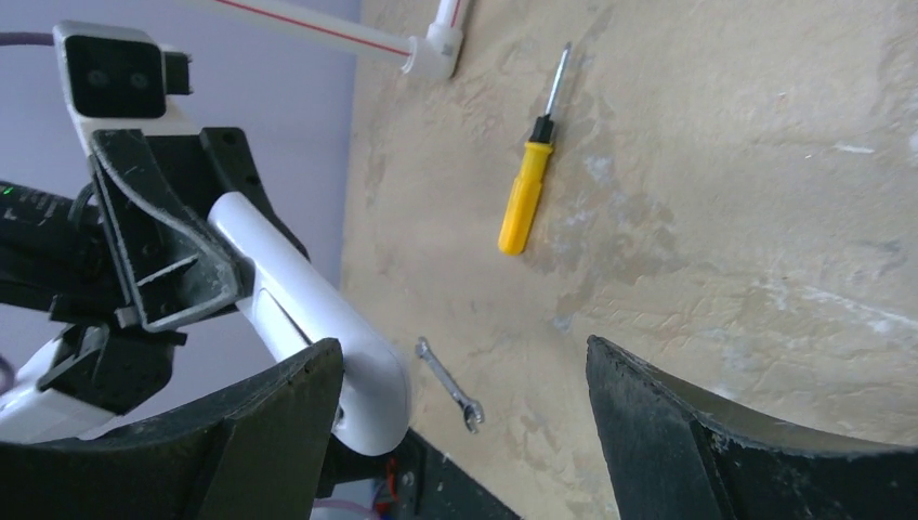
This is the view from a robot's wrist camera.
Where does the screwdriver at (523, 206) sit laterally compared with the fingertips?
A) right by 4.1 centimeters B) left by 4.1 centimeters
A
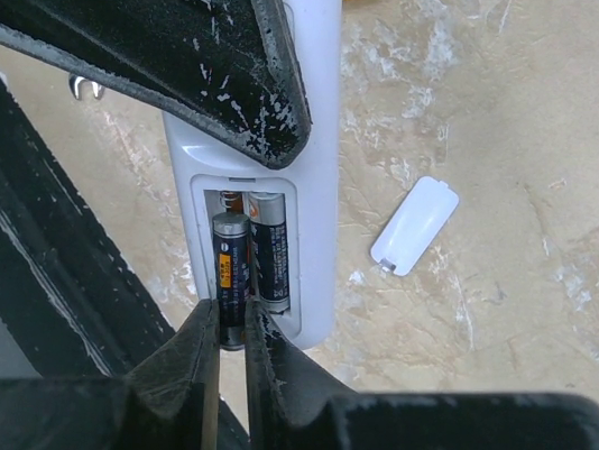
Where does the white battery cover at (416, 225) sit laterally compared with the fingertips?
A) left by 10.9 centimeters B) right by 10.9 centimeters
B
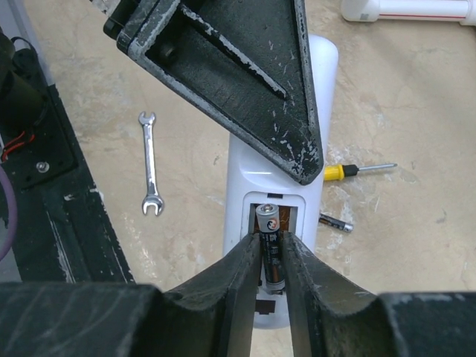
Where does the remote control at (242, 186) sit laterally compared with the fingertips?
Left by 1.1 centimeters
